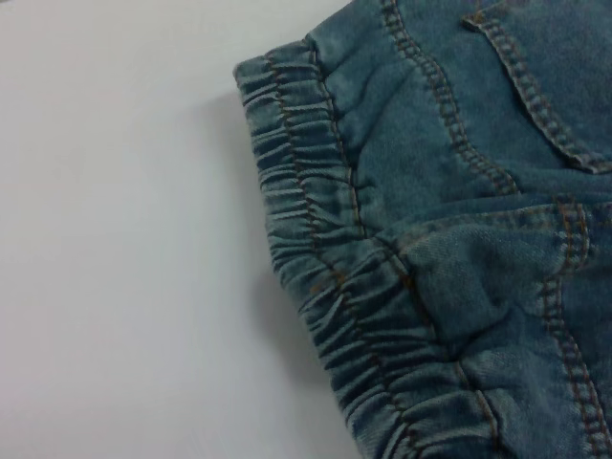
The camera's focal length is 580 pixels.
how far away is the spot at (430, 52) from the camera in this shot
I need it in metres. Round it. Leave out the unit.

0.30

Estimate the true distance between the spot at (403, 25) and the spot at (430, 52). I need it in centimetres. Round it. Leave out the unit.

2

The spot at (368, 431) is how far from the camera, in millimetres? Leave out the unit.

227

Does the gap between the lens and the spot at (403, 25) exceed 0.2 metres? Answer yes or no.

Yes.

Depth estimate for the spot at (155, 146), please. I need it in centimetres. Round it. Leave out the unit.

31

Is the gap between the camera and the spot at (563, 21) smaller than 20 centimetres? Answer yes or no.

No.

